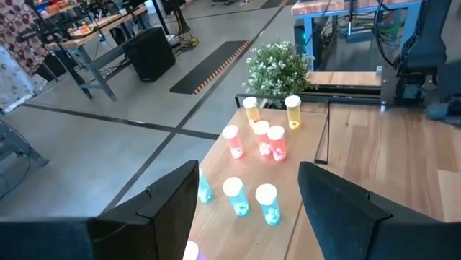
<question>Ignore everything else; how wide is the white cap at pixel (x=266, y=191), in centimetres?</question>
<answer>My estimate is 2.6 cm.</answer>
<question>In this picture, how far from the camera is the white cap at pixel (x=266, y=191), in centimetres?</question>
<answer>Roughly 29.2 cm from the viewpoint.</answer>
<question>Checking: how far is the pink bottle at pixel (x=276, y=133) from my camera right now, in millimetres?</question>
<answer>The depth is 373 mm.</answer>
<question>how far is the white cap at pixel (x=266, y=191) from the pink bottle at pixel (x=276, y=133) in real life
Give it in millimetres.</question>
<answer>111 mm or so.</answer>
